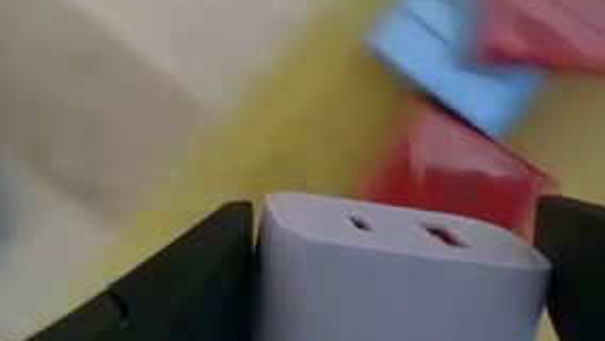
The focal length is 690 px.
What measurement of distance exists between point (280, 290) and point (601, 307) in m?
0.040

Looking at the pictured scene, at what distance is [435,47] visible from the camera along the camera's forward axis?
0.175 metres

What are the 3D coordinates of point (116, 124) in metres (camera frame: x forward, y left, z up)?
(0.216, 0.057, 0.014)

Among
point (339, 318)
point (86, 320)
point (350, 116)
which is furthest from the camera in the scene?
point (350, 116)

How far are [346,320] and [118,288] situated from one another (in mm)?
29

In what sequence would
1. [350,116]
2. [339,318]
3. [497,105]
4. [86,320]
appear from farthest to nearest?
[350,116]
[497,105]
[339,318]
[86,320]

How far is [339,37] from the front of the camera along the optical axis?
209 mm

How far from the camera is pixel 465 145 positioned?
178mm

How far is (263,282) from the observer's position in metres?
0.094

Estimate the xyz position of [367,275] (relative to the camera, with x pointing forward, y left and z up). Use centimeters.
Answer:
(8.9, -0.8, -1.3)

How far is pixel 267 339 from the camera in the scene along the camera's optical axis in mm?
93

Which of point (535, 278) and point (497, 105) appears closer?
point (535, 278)

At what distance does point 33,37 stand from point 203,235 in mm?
152

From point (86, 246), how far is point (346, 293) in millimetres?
148

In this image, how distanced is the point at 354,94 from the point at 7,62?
4.26 inches

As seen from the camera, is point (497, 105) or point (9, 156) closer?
point (497, 105)

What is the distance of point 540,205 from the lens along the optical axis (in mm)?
101

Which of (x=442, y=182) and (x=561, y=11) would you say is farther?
(x=442, y=182)

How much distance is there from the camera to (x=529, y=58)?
0.499ft

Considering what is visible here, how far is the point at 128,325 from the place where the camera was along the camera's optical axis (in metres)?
0.067

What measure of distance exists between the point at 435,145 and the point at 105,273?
0.359ft

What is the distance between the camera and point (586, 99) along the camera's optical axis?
0.205 metres

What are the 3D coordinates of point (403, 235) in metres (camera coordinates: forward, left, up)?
(0.098, -0.014, -0.009)
